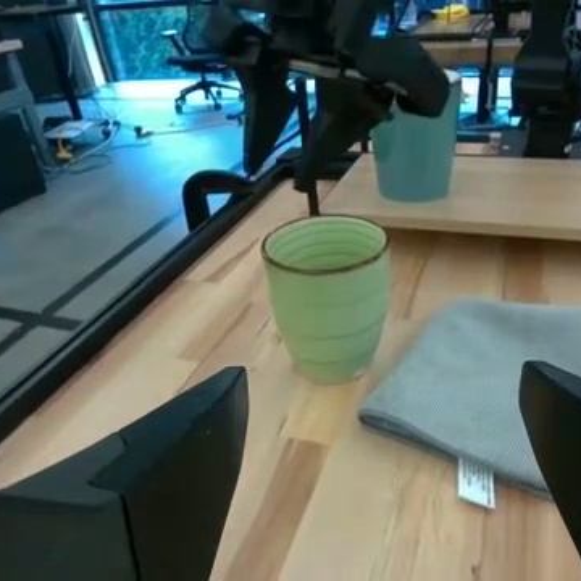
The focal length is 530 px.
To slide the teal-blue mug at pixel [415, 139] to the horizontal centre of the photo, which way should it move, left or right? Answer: left
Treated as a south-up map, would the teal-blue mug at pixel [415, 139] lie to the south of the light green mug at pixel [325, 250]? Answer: yes
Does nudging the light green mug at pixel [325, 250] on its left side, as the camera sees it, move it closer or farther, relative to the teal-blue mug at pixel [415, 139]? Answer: closer
